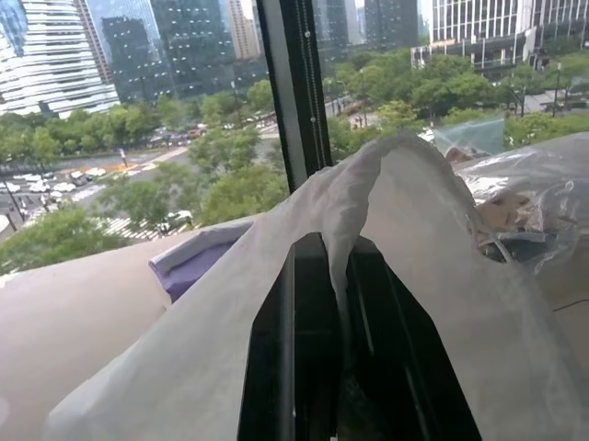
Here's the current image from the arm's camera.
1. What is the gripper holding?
It is pinching a fold of white, bag-like fabric.
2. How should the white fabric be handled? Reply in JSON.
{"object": "white fabric", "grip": "pinch a fold between the jaws", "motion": "lift slowly", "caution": "avoid snagging or tearing it"}
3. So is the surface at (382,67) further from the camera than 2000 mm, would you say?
Nope
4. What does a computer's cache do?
It keeps frequently used data close at hand so it can be accessed faster.
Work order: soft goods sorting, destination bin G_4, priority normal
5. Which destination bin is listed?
Bin G_4
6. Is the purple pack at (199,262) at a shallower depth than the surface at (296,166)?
Yep
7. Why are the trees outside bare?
They aren't; they have green leaves.
